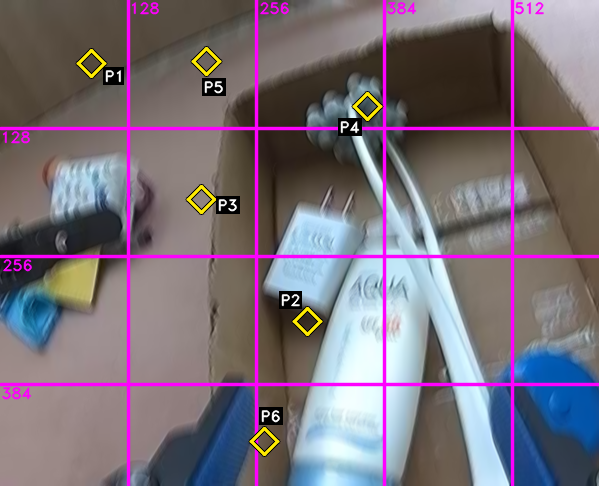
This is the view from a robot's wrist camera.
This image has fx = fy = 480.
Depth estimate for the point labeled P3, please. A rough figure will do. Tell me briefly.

The camera is 0.33 meters from the point labeled P3.

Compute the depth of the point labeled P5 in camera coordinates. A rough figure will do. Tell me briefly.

Estimated at 0.43 meters.

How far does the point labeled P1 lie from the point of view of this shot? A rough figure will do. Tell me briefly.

That's 0.50 meters.

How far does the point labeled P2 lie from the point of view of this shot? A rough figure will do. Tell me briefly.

The camera is 0.24 meters from the point labeled P2.

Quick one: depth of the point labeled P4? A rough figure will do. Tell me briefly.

Maybe 0.24 meters.

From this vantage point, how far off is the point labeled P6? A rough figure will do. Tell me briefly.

It's 0.19 meters away.

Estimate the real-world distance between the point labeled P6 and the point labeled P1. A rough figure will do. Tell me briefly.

My estimate is 0.49 meters.

